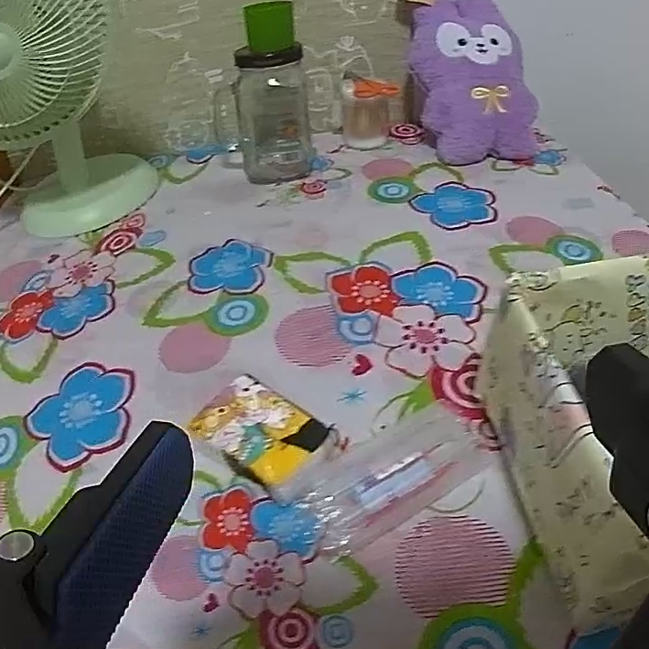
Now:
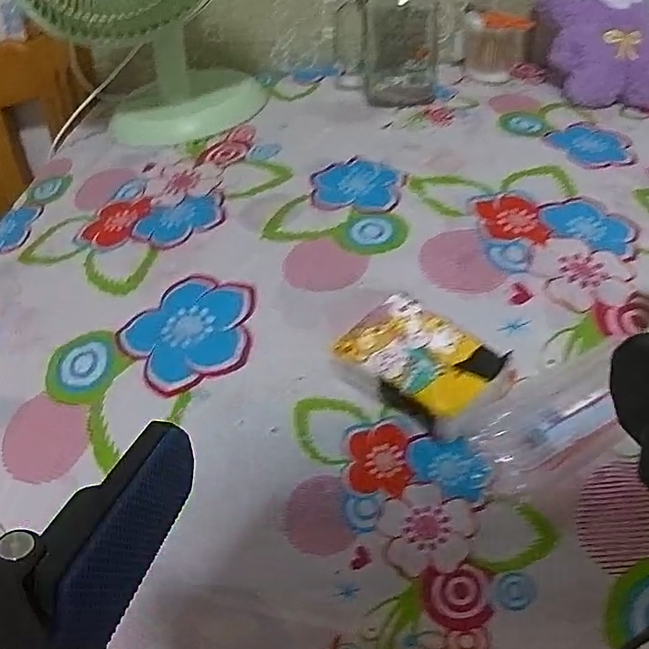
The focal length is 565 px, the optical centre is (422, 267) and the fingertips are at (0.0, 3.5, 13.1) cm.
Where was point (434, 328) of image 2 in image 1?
[271, 405]
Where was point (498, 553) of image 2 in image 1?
[323, 599]
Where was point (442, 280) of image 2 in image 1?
[294, 356]
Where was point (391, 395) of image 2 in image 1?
[235, 466]
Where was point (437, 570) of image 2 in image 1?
[271, 613]
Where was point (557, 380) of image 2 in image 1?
[372, 447]
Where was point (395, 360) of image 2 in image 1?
[234, 436]
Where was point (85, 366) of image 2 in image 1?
[0, 448]
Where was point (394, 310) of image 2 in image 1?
[238, 391]
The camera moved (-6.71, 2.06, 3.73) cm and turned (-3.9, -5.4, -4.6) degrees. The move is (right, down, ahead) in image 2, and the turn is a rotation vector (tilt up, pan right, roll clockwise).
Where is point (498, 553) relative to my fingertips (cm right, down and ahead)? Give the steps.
In image 1: (323, 599)
Lens distortion: too large to triangulate
Estimated depth ≈ 20.8 cm
Right of the camera ≈ 3.1 cm
Down from the camera ≈ 11.7 cm
Offset = (right, down, depth) - fingertips = (3.1, 11.7, 20.8) - (0.0, 3.5, 13.1) = (3.1, 8.2, 7.7) cm
Between the fingers? no
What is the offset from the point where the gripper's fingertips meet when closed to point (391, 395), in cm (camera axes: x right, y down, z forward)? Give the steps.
In image 1: (235, 466)
Lens distortion: too large to triangulate
Estimated depth ≈ 26.5 cm
Right of the camera = (x - centre x) · depth / focal length = (391 - 422) · 26.5 / 565 = -1.5 cm
Down from the camera = (y - centre y) · depth / focal length = (395 - 267) · 26.5 / 565 = 6.0 cm
Offset = (right, down, depth) - fingertips = (-1.5, 6.0, 26.5) - (0.0, 3.5, 13.1) = (-1.5, 2.5, 13.4) cm
Between the fingers? no
